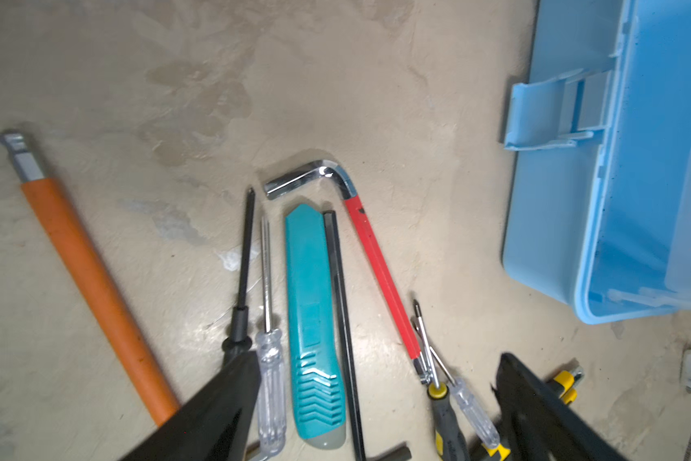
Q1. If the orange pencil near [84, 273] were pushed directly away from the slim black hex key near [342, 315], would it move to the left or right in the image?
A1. left

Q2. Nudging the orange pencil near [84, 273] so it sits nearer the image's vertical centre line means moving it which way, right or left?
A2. right

